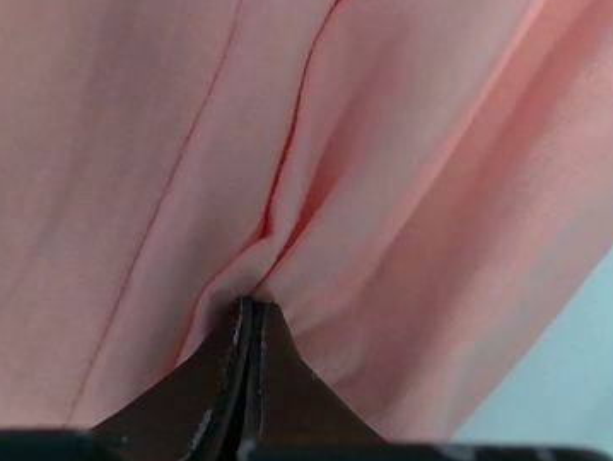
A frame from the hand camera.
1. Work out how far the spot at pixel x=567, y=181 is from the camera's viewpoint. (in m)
Somewhere near 0.154 meters.
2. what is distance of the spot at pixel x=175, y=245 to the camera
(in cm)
Estimated at 14.0 centimeters.
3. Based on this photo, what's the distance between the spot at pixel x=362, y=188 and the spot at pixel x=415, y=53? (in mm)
It's about 30 millimeters.
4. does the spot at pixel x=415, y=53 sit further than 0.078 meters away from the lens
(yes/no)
yes
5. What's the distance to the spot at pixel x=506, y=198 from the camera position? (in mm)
Approximately 154 millimeters.
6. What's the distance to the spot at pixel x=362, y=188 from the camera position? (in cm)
Close to 14.4 centimeters.
